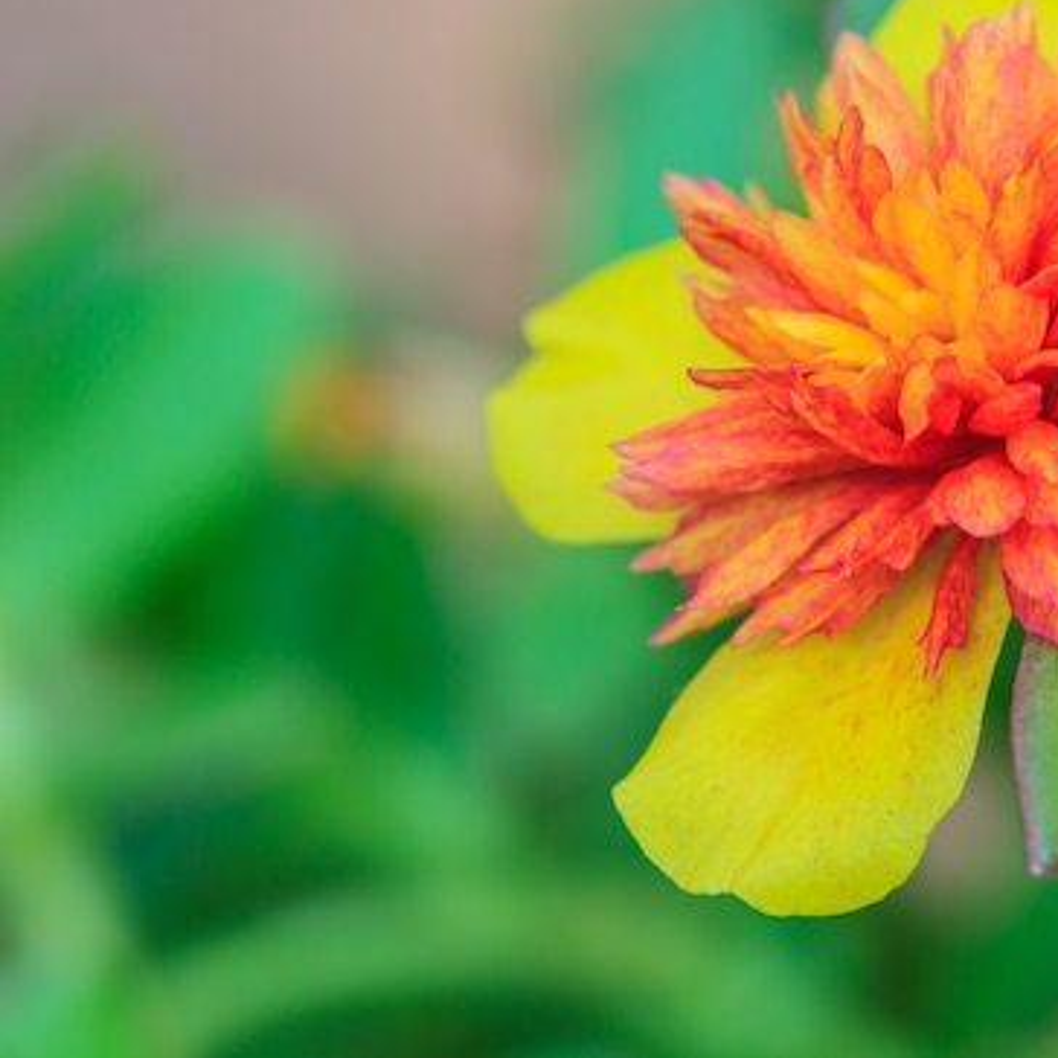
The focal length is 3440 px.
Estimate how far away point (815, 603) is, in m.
0.111
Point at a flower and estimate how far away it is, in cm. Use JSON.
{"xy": [963, 396], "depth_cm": 11.1}
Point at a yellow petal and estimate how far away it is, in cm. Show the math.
Pixel: (815, 760)
Opposite edges: (658, 864), (1007, 623)
Span in pixels = sqrt((1007 - 658)**2 + (864 - 623)**2) = 424 px
Real span ~ 1.4 cm
Distance = focal length * real span / span in pixels = 3440 * 1.4 / 424 = 11.4 cm
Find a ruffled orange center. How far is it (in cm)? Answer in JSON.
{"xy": [934, 344], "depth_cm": 11.0}
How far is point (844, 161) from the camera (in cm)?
11.4
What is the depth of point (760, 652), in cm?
11.5
